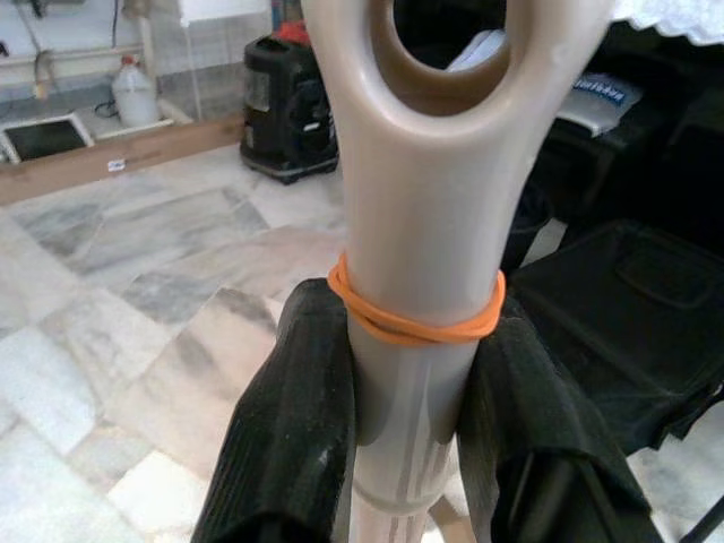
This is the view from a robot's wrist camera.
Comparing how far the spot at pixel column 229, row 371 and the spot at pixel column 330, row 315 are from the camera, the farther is the spot at pixel column 229, row 371.
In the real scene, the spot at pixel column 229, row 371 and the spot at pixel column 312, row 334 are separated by 992 millimetres, point to point.
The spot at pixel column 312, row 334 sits 69 millimetres from the camera.
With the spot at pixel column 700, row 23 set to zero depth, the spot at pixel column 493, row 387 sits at -805 millimetres.
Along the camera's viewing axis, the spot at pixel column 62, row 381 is 947 millimetres out.
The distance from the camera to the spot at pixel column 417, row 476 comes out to 92 millimetres.
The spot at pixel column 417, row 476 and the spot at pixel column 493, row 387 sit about 34 millimetres from each other.
